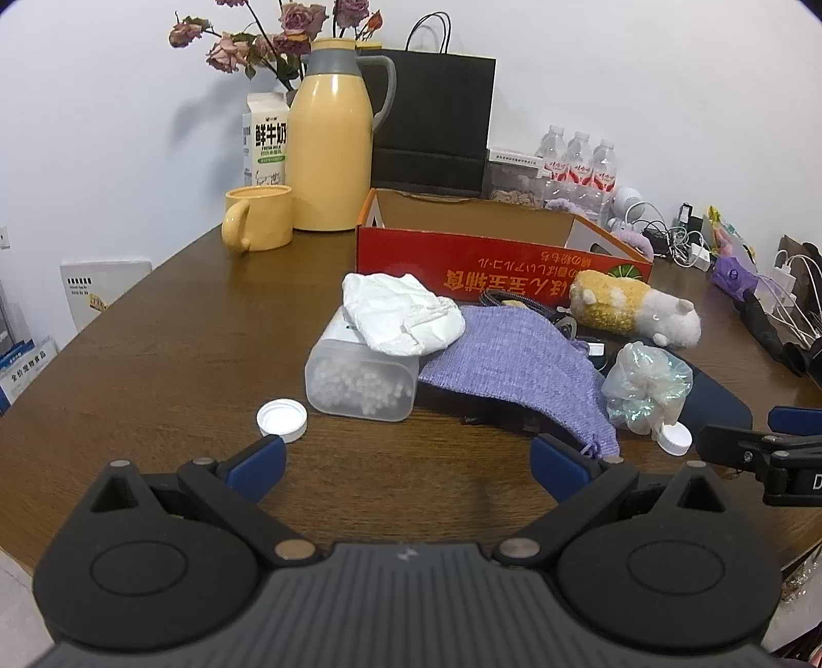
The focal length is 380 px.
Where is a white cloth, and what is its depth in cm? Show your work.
Location: (400, 318)
Opposite edges: (347, 314), (461, 314)
Size in pixels = 461 − 347 = 114 px
Actual size ≈ 7.2 cm
Depth = focal length × actual size / size in pixels = 380 × 7.2 / 114 = 24.0 cm
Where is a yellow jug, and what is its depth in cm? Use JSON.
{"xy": [332, 126], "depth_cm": 47.4}
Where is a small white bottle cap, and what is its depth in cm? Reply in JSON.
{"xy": [283, 418], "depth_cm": 21.0}
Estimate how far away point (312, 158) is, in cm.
49.4
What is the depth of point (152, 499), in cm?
6.6
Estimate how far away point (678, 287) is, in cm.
53.4
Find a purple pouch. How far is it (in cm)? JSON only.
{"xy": [732, 277], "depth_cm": 54.5}
